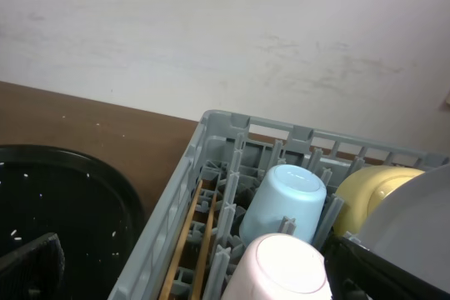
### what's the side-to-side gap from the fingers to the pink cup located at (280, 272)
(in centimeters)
Right: 5.6cm

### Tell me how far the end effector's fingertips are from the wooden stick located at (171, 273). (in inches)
7.1in

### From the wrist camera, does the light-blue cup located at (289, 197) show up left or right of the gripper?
Right

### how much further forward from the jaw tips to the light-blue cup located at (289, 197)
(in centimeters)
13.1cm

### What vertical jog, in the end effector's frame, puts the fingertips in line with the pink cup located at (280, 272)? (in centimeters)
Down: 6.8cm

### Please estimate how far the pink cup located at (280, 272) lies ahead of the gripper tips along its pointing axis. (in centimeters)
4.9cm

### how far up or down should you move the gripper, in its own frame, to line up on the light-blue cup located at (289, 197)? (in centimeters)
Down: 6.8cm

